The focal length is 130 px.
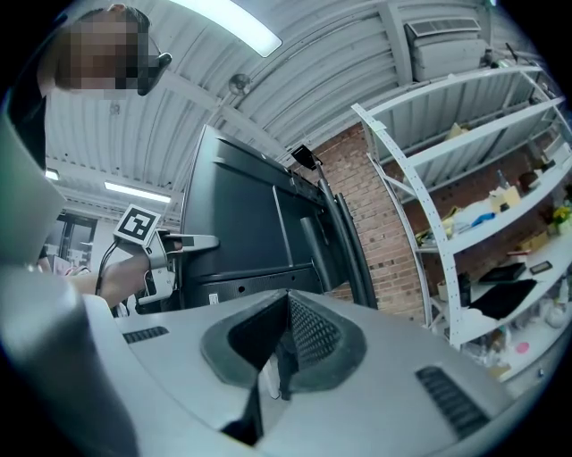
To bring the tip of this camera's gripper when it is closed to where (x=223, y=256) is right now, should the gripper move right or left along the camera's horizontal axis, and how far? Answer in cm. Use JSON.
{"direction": "left", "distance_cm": 12.4}

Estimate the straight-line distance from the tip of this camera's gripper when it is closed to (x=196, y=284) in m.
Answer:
0.196

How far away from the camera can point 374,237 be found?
1.072m

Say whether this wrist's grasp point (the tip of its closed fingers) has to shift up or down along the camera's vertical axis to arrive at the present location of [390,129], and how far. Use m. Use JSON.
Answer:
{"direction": "up", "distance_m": 0.746}

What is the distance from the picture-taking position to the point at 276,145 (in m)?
1.771

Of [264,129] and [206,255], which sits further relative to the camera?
[264,129]

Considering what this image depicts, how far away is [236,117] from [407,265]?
7.279ft

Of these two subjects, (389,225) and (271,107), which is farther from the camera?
(271,107)

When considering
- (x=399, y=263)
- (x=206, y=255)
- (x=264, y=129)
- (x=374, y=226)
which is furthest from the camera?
(x=264, y=129)

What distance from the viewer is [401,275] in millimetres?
875

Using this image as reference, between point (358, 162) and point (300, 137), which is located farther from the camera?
point (300, 137)

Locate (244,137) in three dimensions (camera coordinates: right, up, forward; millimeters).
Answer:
(-595, 1251, 1657)

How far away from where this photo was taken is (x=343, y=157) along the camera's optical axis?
1.366m

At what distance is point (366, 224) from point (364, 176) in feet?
1.604

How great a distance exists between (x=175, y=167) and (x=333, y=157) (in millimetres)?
2414

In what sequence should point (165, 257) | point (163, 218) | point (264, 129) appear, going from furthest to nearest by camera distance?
point (163, 218) → point (264, 129) → point (165, 257)

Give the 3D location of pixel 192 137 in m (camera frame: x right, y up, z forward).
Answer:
(-1.275, 1.192, 1.418)

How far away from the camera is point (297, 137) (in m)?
1.830

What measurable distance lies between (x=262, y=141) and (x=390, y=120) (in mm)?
1480

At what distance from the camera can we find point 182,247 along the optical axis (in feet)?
0.643

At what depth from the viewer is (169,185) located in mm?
2060

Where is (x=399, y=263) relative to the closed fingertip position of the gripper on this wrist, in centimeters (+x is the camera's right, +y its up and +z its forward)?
(94.5, -26.5, 79.5)

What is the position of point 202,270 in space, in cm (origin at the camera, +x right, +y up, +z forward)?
(-15.9, -8.4, 22.4)

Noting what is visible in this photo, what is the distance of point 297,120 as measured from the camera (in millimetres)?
1547

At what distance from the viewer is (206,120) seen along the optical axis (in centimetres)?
127.5

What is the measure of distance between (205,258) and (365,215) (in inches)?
50.70

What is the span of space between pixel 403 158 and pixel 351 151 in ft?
3.226
